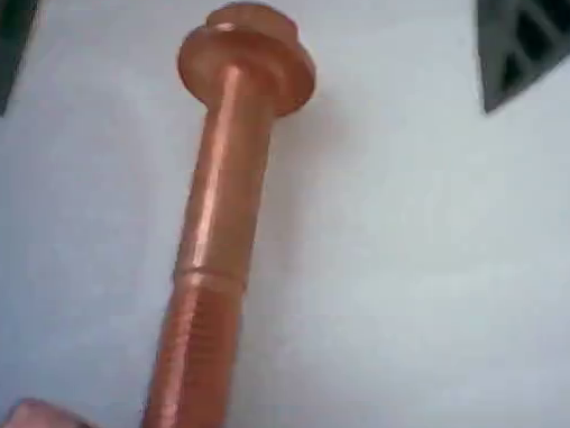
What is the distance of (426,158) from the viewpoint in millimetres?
158

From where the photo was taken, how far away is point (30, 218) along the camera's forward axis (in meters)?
0.18

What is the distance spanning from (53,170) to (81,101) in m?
0.03

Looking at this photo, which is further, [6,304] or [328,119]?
[6,304]

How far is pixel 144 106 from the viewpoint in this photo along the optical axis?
0.15 meters

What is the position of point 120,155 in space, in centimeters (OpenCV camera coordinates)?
(-5.2, -1.8, 16.1)

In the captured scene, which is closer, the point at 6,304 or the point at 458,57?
the point at 458,57

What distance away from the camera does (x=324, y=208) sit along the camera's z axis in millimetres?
173

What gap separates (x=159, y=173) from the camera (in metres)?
0.17

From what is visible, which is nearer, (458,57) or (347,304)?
(458,57)

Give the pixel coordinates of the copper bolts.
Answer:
[220,243]

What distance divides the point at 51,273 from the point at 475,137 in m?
0.16

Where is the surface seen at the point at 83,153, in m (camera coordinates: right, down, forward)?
(-0.063, -0.019, 0.161)

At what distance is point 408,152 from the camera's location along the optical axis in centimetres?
15.6

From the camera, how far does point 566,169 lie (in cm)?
15.8

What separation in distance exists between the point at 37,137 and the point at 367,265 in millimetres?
119

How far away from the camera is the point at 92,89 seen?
0.479 feet

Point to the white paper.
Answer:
[453, 276]

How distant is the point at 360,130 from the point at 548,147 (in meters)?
0.06
